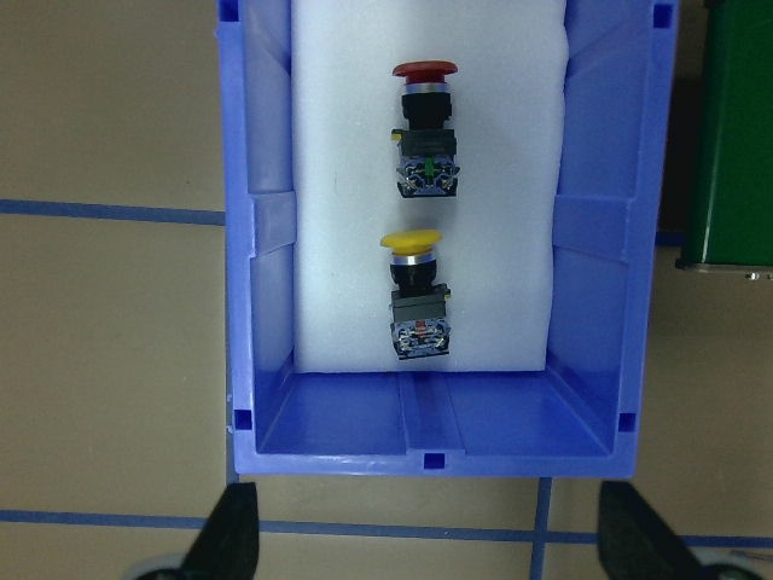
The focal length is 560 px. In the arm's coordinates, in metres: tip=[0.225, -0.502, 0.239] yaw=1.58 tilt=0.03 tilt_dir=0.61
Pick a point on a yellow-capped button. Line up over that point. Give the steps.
Yellow-capped button: at (412, 242)
Going straight down, the gripper lands at: (407, 343)
Error right in the picture ≈ 0.004 m
Error up in the picture ≈ 0.063 m
Picture right, in the arm's axes = (cos(yaw), sin(yaw)) = (cos(1.58), sin(1.58)) = (-0.009, 1.000)
Picture up, in the arm's axes = (-sin(yaw), cos(yaw)) = (-1.000, -0.009)
Move = error right · picture right + error up · picture up = 0.004 · (-0.009, 1.000) + 0.063 · (-1.000, -0.009) = (-0.063, 0.003) m
Target = tip + move = (0.225, -0.502) + (-0.063, 0.003) = (0.162, -0.499) m
Distance to move = √((-0.063)² + 0.003²) = 0.063 m
Lined up already (within 0.02 m)? 0.063 ≥ 0.02, so no
